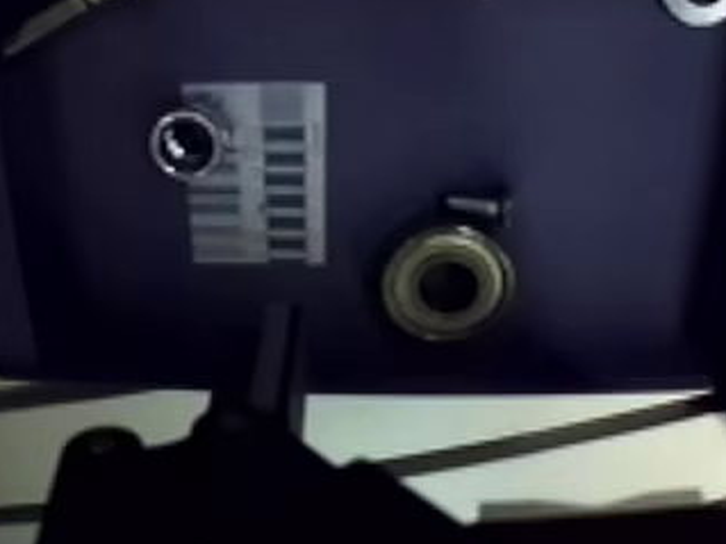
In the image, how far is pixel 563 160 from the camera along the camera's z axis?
0.725ft

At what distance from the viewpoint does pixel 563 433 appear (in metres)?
0.277

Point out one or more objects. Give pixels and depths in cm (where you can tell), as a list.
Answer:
- tiny screw [476,205]: 22.0 cm
- dark shallow tray [586,87]: 21.2 cm
- brass-ringed bearing [454,281]: 23.3 cm
- small ring [180,144]

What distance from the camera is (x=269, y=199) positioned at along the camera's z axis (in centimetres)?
22.5

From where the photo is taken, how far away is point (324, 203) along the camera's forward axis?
0.741 feet

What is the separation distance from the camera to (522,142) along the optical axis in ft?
0.717

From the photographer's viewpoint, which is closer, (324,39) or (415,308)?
(324,39)

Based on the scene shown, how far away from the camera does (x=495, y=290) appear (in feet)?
0.740

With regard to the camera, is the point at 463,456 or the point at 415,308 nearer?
the point at 415,308

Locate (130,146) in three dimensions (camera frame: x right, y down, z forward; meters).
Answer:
(-0.060, -0.032, 0.219)

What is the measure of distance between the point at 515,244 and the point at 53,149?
12.5 cm

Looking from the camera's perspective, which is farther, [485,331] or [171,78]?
[485,331]

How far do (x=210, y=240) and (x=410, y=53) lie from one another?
0.238ft

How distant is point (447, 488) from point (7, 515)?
16.2 cm

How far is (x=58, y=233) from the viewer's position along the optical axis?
0.229 metres

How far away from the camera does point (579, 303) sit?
24.0cm

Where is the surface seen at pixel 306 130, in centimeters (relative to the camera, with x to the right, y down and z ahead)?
(-1.4, -3.5, 21.7)

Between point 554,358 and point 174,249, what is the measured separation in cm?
10.8
